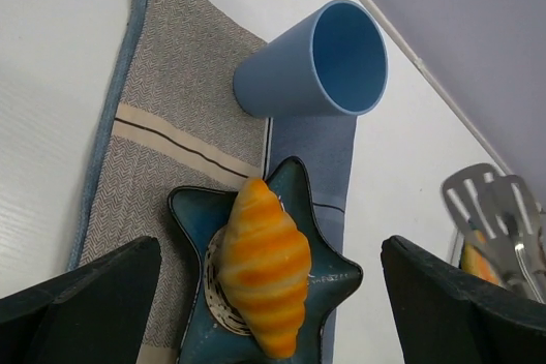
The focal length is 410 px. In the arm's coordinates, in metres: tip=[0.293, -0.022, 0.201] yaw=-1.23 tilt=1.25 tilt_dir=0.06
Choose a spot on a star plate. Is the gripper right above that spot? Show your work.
Star plate: pixel (217, 346)
Going straight down, the gripper lands at: (107, 271)
Error right in the image ≈ 0.085 m
Error up in the image ≈ -0.056 m
Image right, in the arm's axes = (cos(yaw), sin(yaw)) = (cos(-1.23), sin(-1.23)) = (0.334, -0.942)
Image up, in the arm's axes = (-sin(yaw), cos(yaw)) = (0.942, 0.334)
Move = error right × image right + error up × image up = 0.085 × (0.334, -0.942) + (-0.056) × (0.942, 0.334) = (-0.024, -0.099) m
New position = tip + move = (0.293, -0.022) + (-0.024, -0.099) = (0.269, -0.121) m
Distance to move = √((-0.024)² + (-0.099)²) = 0.102 m
Lined up (within 0.02 m)? 0.102 ≥ 0.02, so no
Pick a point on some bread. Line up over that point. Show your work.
Bread: pixel (266, 253)
Going straight down, the gripper lands at: (107, 271)
Error right in the image ≈ 0.094 m
Error up in the image ≈ 0.013 m
Image right, in the arm's axes = (cos(yaw), sin(yaw)) = (cos(-1.23), sin(-1.23)) = (0.334, -0.942)
Image up, in the arm's axes = (-sin(yaw), cos(yaw)) = (0.942, 0.334)
Move = error right × image right + error up × image up = 0.094 × (0.334, -0.942) + 0.013 × (0.942, 0.334) = (0.044, -0.084) m
New position = tip + move = (0.293, -0.022) + (0.044, -0.084) = (0.337, -0.106) m
Distance to move = √(0.044² + (-0.084)²) = 0.095 m
Lined up already (within 0.02 m)? 0.095 ≥ 0.02, so no
